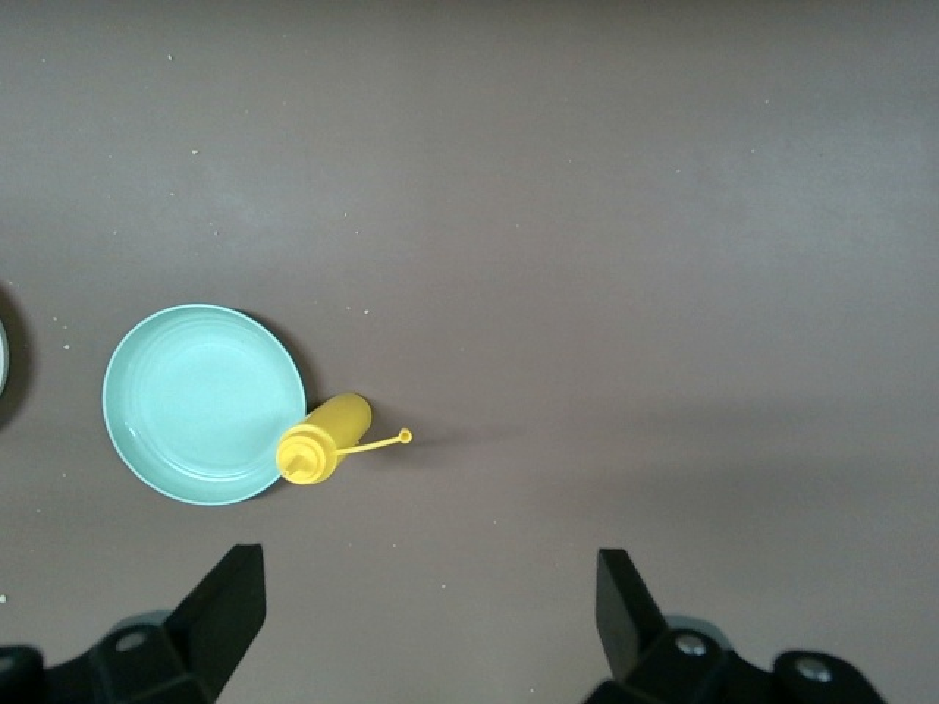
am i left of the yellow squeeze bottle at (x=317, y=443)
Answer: No.
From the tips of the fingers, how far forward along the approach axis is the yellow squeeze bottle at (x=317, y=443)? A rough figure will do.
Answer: Roughly 0.25 meters.
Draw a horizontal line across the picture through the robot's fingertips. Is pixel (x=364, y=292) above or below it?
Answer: Above.
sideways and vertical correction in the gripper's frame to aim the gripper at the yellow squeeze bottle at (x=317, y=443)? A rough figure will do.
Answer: Left by 0.10 meters / down by 0.04 meters.
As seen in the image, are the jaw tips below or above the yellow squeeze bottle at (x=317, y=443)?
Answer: Below.
